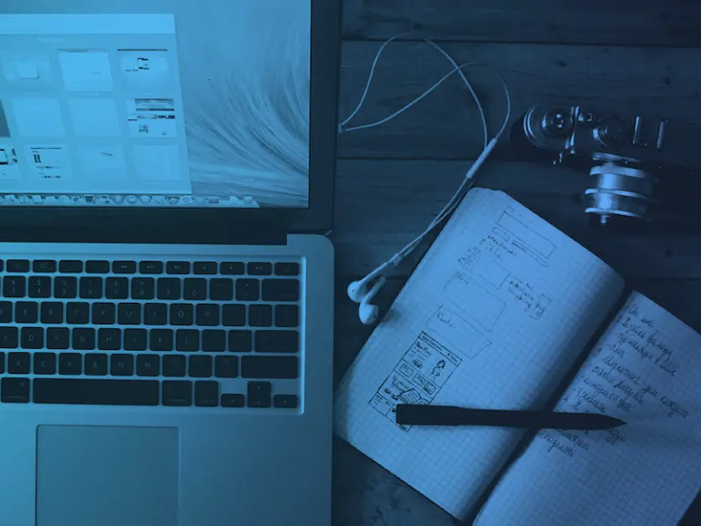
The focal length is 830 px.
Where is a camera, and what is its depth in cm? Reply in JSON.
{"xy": [617, 155], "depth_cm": 58.3}
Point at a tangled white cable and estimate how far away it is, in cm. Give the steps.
Location: (378, 275)
Endpoints: (366, 323), (458, 66)
Apparent size = √((458 − 366)² + (323 − 66)²) = 273 px
Physical size ≈ 19.8 cm
Distance = focal length × physical size ÷ apparent size = 830 × 19.8 ÷ 273 = 60.2 cm
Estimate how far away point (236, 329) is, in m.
0.578
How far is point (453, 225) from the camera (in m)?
0.615
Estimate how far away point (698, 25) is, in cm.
63.1
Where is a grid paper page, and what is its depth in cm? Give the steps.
Location: (473, 345)
Endpoints: (387, 468), (552, 229)
Apparent size = √((552 − 387)² + (468 − 229)²) = 290 px
Physical size ≈ 20.9 cm
Distance = focal length × physical size ÷ apparent size = 830 × 20.9 ÷ 290 = 59.8 cm
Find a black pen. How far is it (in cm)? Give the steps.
Location: (500, 418)
Endpoints: (396, 414), (625, 422)
Apparent size = √((625 − 396)² + (422 − 414)²) = 229 px
Physical size ≈ 16.1 cm
Distance = focal length × physical size ÷ apparent size = 830 × 16.1 ÷ 229 = 58.4 cm
